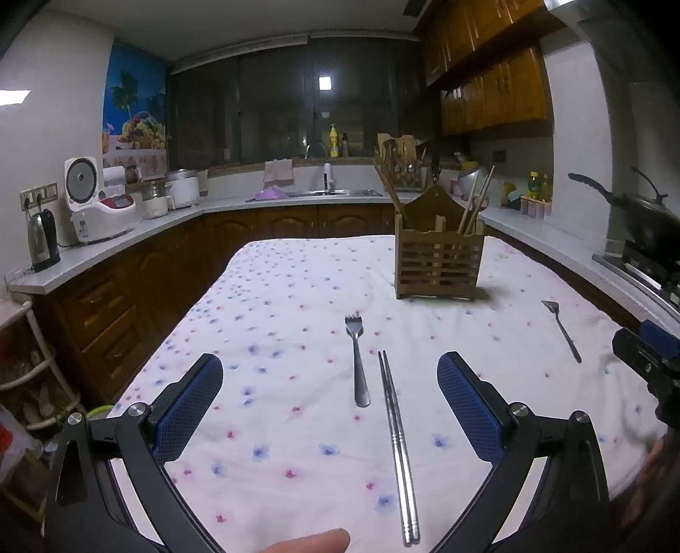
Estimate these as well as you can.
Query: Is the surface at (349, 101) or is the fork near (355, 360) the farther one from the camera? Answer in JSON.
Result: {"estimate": "surface at (349, 101)"}
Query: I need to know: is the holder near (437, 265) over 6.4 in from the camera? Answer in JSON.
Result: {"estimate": true}
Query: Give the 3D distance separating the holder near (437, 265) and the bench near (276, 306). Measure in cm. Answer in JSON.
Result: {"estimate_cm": 26.9}
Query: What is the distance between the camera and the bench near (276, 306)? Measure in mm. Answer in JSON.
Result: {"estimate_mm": 414}
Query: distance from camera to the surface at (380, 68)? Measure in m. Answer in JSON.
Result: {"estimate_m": 1.641}
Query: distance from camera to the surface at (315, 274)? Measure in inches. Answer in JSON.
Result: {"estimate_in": 20.9}
